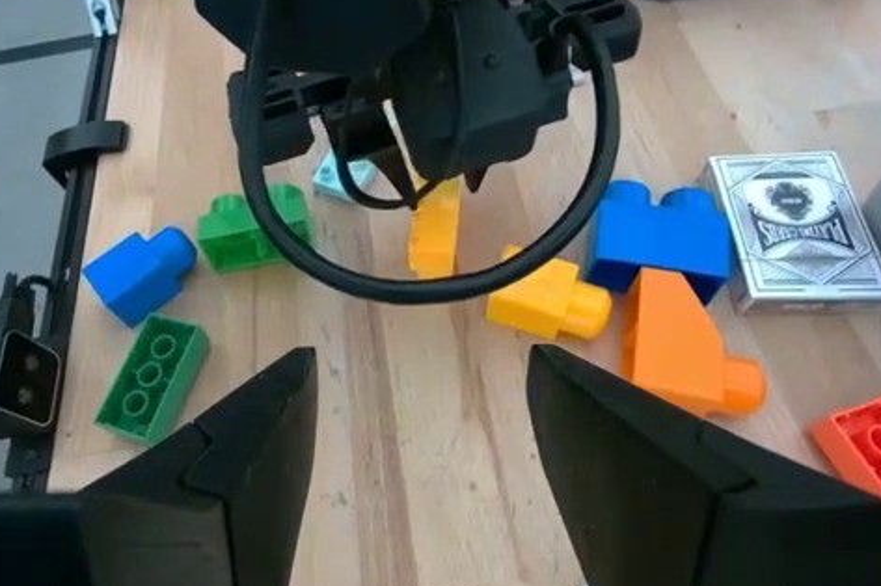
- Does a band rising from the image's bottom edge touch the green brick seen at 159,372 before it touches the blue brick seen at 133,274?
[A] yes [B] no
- A
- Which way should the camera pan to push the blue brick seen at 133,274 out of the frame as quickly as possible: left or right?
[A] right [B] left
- A
